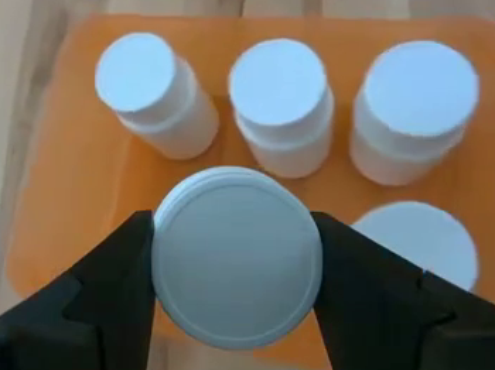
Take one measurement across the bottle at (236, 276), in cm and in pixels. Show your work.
Physical size: about 4.1 cm
Edges: (236, 167), (236, 348)
Apparent size = 348 - 167 = 181 px
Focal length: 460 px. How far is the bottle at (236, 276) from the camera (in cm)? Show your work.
Distance = focal length * physical size / apparent size = 460 * 4.1 / 181 = 10.4 cm
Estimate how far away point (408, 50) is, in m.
0.169
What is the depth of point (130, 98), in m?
0.194
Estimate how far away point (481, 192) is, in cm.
22.2
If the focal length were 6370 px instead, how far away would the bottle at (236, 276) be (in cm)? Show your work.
Distance = focal length * physical size / apparent size = 6370 * 4.1 / 181 = 144.3 cm
